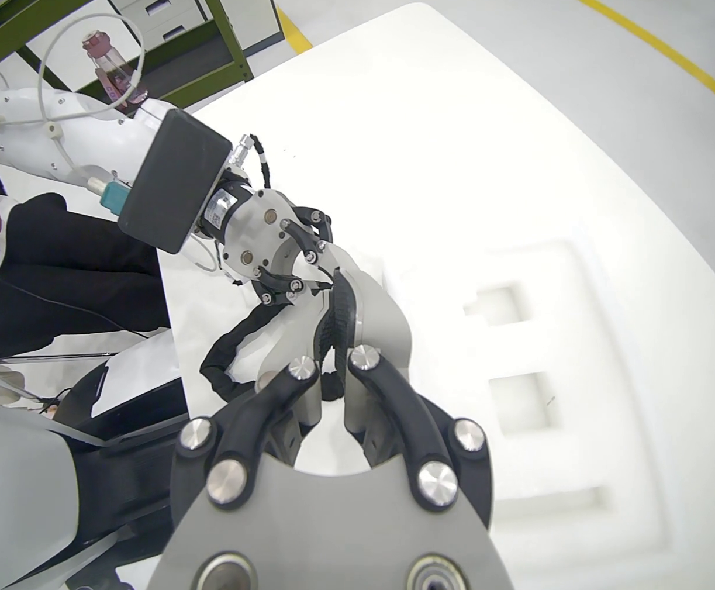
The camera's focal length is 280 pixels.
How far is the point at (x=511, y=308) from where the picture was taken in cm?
27.5 centimeters.
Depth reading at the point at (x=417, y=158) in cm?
37.8 centimeters.
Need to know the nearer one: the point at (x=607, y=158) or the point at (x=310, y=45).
The point at (x=607, y=158).
